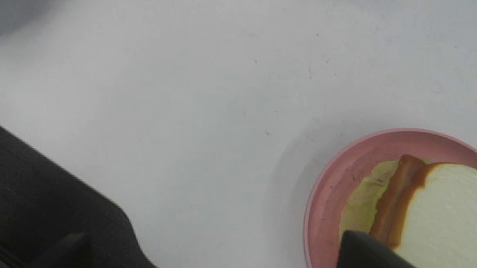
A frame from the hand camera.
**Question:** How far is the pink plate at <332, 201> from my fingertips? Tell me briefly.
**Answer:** Roughly 26.4 cm.

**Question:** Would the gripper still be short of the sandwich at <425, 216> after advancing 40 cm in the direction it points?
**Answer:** no

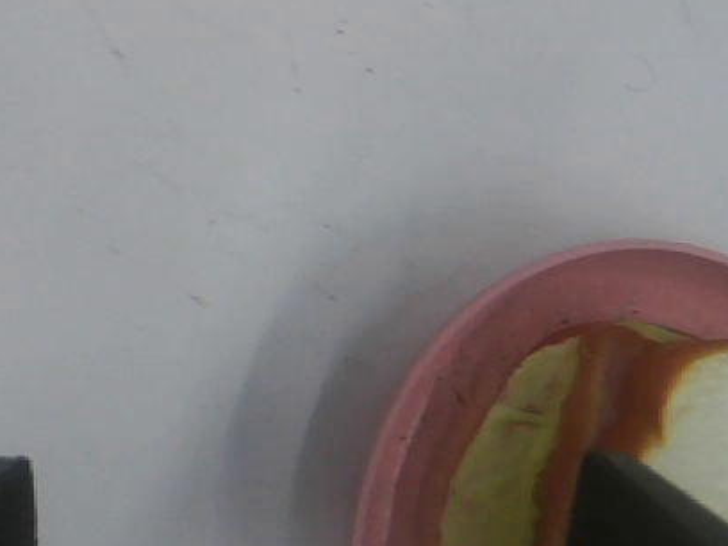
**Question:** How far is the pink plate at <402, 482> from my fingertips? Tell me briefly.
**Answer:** Roughly 16.1 cm.

